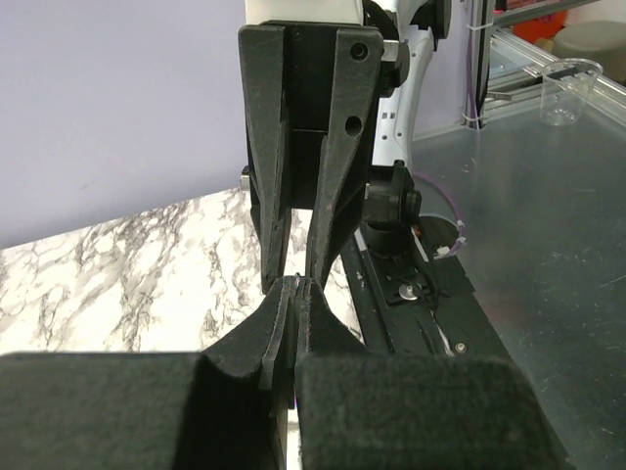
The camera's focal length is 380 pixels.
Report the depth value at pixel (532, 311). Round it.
46 centimeters
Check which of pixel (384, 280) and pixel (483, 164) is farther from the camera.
Pixel (483, 164)
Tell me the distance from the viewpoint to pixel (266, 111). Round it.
18 centimeters
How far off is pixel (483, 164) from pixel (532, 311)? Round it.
30 centimeters
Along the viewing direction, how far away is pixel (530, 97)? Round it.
79 centimeters
